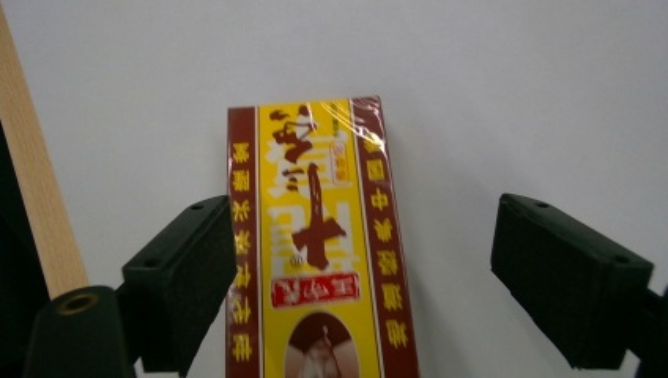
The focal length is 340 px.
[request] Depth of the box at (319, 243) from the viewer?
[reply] From the lens, the box at (319, 243) is about 4.4 in away.
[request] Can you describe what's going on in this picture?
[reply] A yellow and dark red box with Chinese writing lies on a plain pale surface, between the two black fingers of a gripper. A strip of light wood and a dark area run along the left edge.
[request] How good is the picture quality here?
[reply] The image is somewhat soft and grainy, with dim, fairly even lighting.
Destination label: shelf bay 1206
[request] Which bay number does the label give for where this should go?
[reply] Bay 1206
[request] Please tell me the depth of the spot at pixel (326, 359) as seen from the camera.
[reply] In this image, the depth of the spot at pixel (326, 359) is roughly 4.0 in.
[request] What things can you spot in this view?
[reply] A printed box, two black gripper fingers, a pale surface and a light wooden strip.
